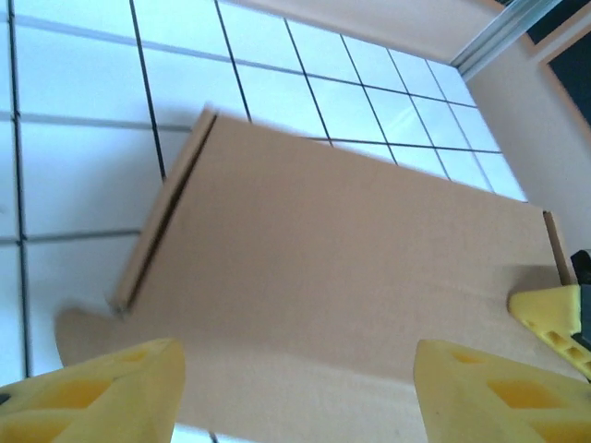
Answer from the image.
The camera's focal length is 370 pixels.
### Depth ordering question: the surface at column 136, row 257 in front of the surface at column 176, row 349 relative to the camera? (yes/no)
no

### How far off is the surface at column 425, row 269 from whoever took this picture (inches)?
9.5

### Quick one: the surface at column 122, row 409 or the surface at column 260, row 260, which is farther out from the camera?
surface at column 260, row 260

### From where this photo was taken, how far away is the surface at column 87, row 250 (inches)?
10.1

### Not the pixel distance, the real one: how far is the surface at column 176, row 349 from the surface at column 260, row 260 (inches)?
5.2

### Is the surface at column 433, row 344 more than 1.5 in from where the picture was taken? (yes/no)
yes

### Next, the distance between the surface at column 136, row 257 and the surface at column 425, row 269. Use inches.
7.1

